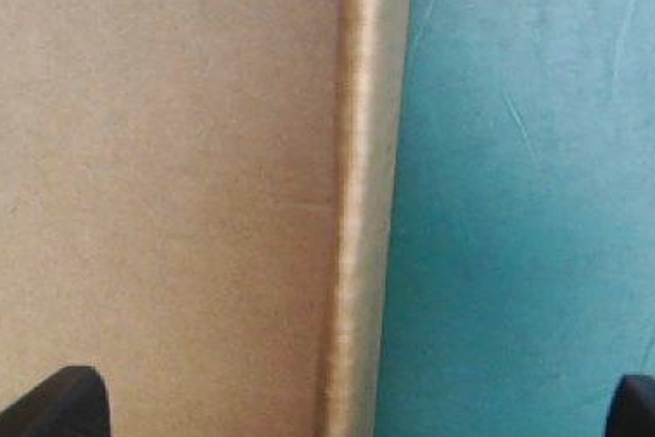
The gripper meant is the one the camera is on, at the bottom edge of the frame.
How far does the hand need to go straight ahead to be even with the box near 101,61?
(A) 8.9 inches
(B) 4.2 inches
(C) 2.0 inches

B

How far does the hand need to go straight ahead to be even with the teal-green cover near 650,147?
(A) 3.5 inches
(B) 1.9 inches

A

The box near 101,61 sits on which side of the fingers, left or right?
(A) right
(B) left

B

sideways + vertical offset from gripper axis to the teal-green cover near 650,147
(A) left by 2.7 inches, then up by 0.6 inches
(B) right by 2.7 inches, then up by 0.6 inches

B

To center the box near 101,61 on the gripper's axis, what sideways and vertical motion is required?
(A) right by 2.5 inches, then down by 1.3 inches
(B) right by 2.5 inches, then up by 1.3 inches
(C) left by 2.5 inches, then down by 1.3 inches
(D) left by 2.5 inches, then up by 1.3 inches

D

